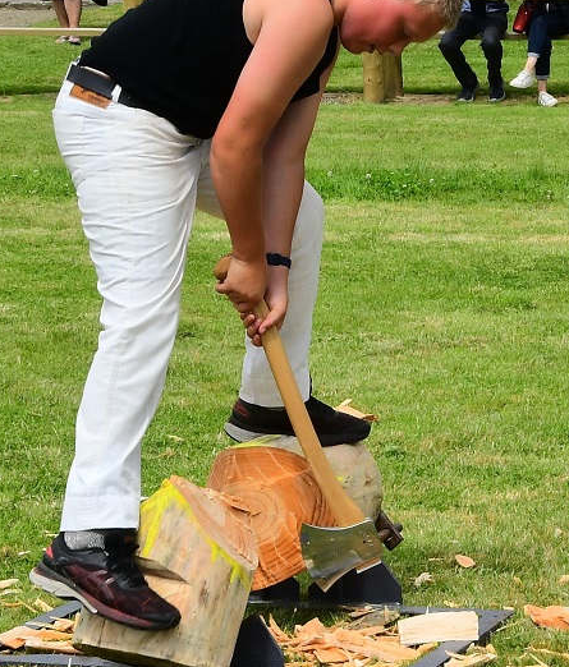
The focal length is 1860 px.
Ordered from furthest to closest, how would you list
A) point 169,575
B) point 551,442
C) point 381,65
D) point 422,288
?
point 381,65, point 422,288, point 551,442, point 169,575

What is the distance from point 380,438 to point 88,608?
95.7 inches

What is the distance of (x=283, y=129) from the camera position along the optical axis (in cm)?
448

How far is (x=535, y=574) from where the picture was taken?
506cm

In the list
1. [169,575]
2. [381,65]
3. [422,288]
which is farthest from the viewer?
[381,65]

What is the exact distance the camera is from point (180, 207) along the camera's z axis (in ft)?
14.5

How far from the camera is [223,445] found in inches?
254

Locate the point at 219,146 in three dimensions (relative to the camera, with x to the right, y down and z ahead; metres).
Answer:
(-0.14, -0.42, 4.12)

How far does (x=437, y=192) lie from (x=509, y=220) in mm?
1003

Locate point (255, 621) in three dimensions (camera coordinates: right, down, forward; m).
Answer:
(-0.07, 0.69, 4.50)

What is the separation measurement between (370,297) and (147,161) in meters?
4.68

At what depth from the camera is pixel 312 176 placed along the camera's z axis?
12.1m

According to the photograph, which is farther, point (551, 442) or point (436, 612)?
point (551, 442)

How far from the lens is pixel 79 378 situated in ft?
24.4

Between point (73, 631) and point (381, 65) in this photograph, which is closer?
point (73, 631)

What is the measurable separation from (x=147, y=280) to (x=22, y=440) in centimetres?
238

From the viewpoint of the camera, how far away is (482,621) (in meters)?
4.62

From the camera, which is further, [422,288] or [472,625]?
[422,288]

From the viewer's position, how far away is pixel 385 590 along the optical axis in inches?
191

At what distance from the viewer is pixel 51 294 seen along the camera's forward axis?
9.13 meters

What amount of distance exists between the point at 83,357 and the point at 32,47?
42.9 ft

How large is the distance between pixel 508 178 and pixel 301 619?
7400mm

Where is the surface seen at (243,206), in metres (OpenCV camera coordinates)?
(-0.09, -0.29, 4.23)
